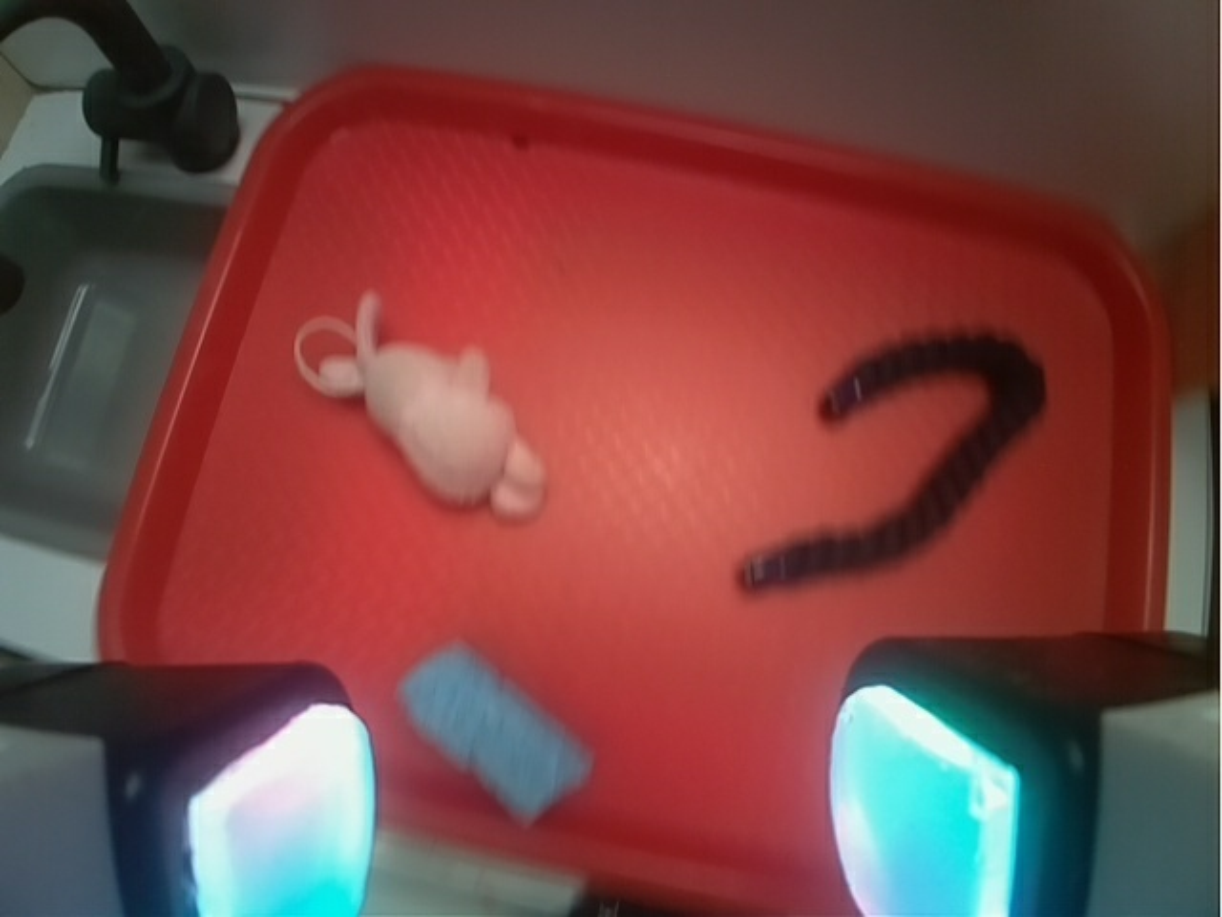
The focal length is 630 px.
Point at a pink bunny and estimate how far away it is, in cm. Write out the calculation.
Pixel: (430, 402)
Opposite edges: (398, 444), (478, 352)
Size in pixels = √((478 − 398)² + (444 − 352)²) = 122 px
True size ≈ 4.5 cm
Depth = focal length × true size ÷ size in pixels = 630 × 4.5 ÷ 122 = 23.2 cm
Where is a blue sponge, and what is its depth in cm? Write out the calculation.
Pixel: (464, 707)
Opposite edges: (418, 669), (565, 794)
Size in pixels = √((565 − 418)² + (794 − 669)²) = 193 px
True size ≈ 6.9 cm
Depth = focal length × true size ÷ size in pixels = 630 × 6.9 ÷ 193 = 22.5 cm
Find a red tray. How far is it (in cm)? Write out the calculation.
Pixel: (663, 277)
Opposite edges: (561, 866), (757, 133)
Size in pixels = √((757 − 561)² + (866 − 133)²) = 759 px
True size ≈ 31.2 cm
Depth = focal length × true size ÷ size in pixels = 630 × 31.2 ÷ 759 = 25.9 cm
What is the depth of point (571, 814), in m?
0.233
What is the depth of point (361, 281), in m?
0.279
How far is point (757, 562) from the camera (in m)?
0.250
